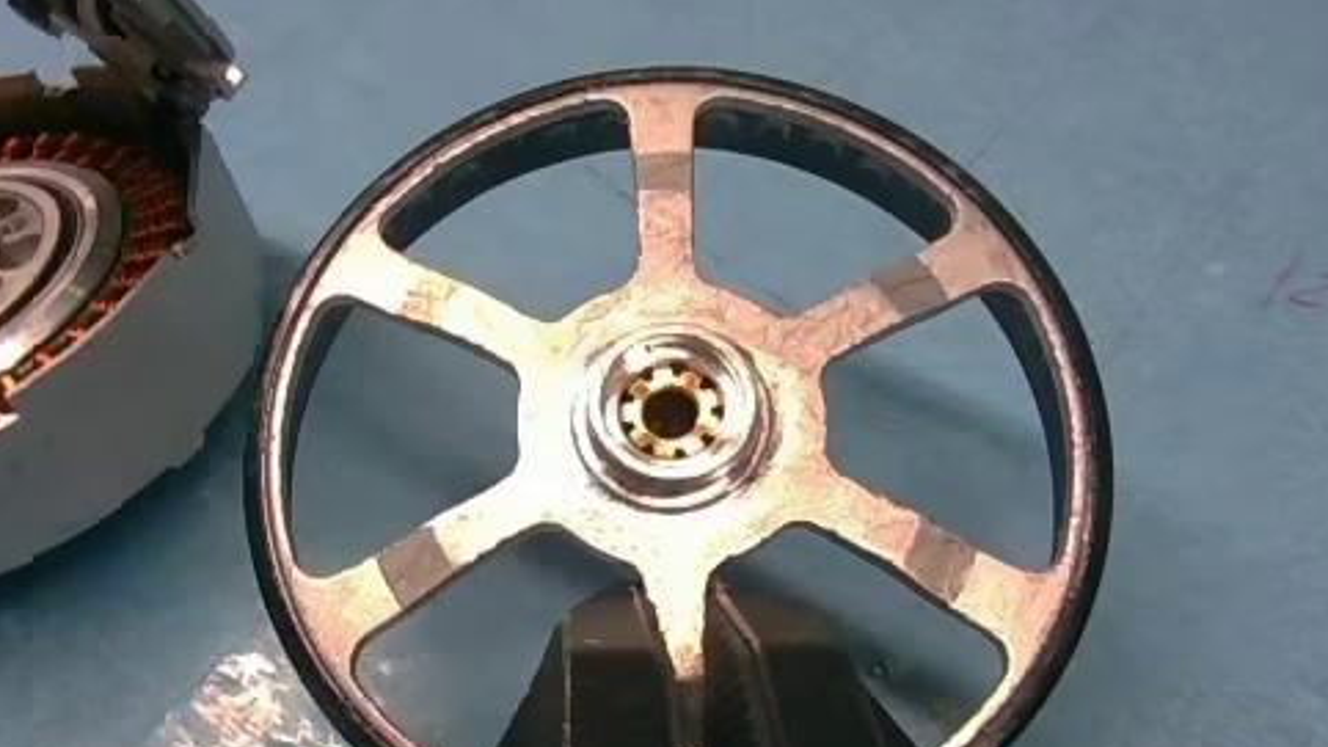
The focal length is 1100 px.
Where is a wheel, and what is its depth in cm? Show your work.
Position in the image: (668, 395)
Endpoints: (251, 462), (1104, 407)
Apparent size = √((1104 - 251)² + (462 - 407)²) = 855 px
Real size ≈ 8.2 cm
Depth = focal length · real size / apparent size = 1100 · 8.2 / 855 = 10.5 cm
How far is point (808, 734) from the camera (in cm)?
7.4
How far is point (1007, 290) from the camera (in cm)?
10.3
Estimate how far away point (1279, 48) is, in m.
0.197
